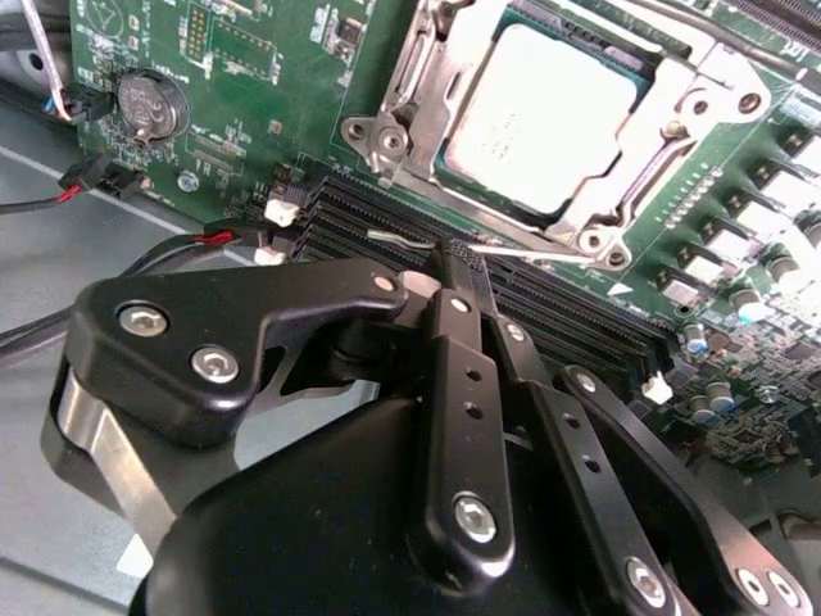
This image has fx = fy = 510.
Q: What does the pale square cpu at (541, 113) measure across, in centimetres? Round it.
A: Maybe 4 centimetres.
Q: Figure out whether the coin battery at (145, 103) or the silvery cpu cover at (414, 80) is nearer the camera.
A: It looks like the silvery cpu cover is nearer.
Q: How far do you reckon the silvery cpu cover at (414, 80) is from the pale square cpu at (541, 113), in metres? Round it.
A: roughly 0.04 metres
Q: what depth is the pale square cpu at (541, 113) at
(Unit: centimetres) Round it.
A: 14 centimetres from the camera.
